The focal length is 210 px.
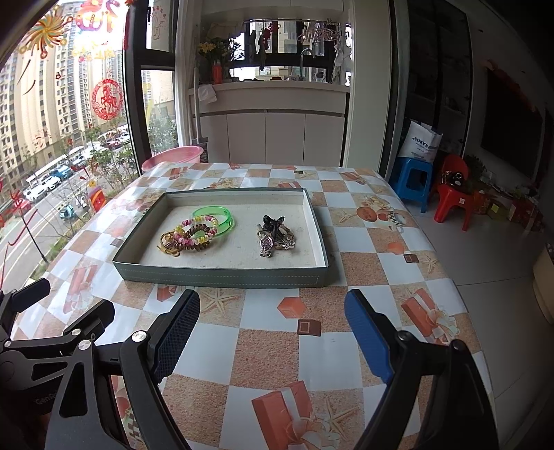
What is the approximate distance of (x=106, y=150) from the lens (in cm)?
83.3

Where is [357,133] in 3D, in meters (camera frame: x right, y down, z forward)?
(0.593, -0.707, 1.251)

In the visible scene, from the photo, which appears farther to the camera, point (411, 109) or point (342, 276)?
point (411, 109)

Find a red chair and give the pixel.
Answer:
[454, 194]

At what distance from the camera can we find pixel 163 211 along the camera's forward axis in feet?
1.289

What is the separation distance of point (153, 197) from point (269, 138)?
4.059 ft

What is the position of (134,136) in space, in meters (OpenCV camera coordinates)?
(-0.854, -0.626, 1.024)

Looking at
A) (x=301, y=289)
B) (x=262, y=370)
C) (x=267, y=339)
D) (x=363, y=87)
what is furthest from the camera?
(x=363, y=87)

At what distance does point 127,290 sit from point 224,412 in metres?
0.208

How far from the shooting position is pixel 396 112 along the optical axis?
1.078m

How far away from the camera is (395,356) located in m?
0.062

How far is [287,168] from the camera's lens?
1.914 ft

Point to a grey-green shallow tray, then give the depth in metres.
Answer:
[222,277], 0.242 metres

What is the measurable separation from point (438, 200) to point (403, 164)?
2.417 ft

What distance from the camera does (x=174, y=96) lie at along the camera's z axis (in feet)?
4.212

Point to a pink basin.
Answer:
(172, 158)

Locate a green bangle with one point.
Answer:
(212, 212)

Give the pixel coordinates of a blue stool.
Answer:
(411,181)

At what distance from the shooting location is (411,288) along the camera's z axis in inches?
9.55

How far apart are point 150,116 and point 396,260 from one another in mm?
1553

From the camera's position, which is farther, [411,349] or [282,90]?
[282,90]

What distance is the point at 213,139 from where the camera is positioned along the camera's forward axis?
1.487 metres
